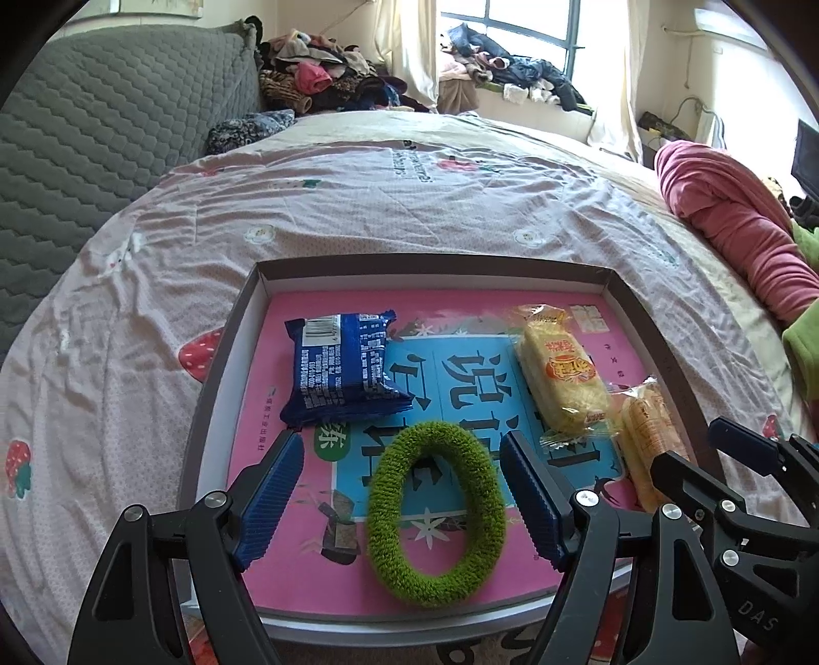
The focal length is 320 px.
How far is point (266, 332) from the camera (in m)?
0.205
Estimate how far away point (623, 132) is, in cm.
157.0
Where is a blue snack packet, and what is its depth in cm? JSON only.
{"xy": [339, 379], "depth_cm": 16.0}
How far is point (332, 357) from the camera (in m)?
0.167
